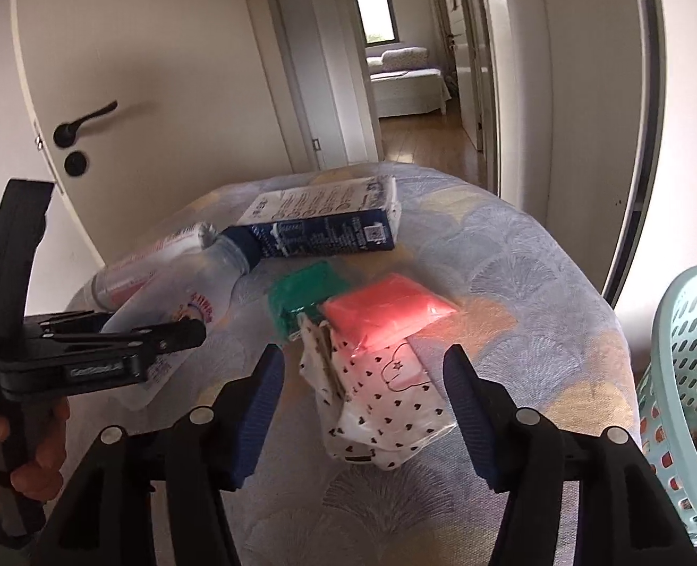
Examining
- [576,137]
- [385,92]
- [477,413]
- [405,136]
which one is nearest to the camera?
[477,413]

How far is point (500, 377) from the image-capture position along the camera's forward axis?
14.9cm

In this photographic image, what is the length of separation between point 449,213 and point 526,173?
36.86 inches

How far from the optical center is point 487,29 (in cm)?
70.3

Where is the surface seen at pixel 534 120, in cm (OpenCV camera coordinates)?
(59.1, -52.2, 83.4)

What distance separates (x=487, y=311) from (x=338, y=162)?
2.40 meters

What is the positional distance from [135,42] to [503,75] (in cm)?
100.7

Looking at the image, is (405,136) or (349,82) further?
(405,136)

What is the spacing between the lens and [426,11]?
3476 millimetres

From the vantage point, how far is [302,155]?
1331 mm

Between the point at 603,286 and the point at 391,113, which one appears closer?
the point at 603,286

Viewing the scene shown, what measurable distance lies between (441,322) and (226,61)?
3.236 feet

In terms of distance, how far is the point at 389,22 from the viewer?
3.81 m

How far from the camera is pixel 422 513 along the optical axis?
111 millimetres

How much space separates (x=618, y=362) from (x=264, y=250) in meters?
0.26

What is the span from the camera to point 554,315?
0.532 feet

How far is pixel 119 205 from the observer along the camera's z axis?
1.817ft

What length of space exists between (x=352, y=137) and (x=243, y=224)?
7.408 feet

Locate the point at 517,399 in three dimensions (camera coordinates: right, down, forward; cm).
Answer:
(8.1, 5.7, 13.7)

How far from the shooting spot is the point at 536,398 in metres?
0.13

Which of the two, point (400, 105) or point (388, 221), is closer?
point (388, 221)

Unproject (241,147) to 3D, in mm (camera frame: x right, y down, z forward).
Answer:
(-334, -412, 912)

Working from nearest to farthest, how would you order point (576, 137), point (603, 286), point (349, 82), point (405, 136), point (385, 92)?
point (603, 286)
point (576, 137)
point (349, 82)
point (405, 136)
point (385, 92)
